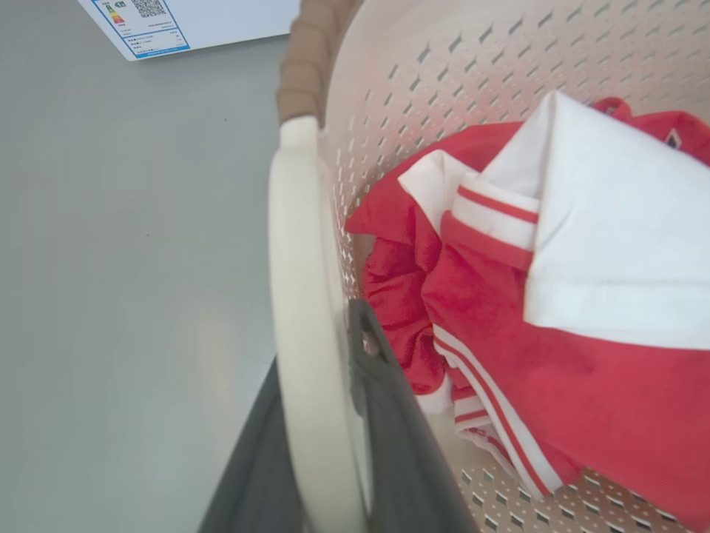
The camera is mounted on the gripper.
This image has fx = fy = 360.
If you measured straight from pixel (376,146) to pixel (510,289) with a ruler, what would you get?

3.2 in

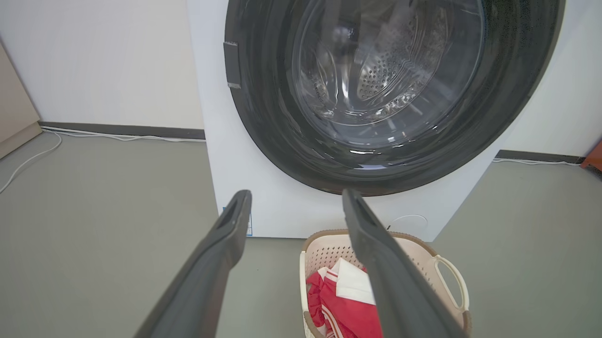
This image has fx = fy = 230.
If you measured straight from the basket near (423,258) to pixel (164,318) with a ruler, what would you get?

22.7 in

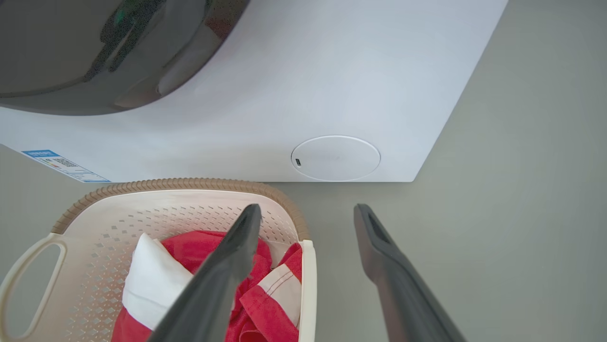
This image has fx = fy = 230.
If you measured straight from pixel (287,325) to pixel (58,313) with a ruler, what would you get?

10.0 in

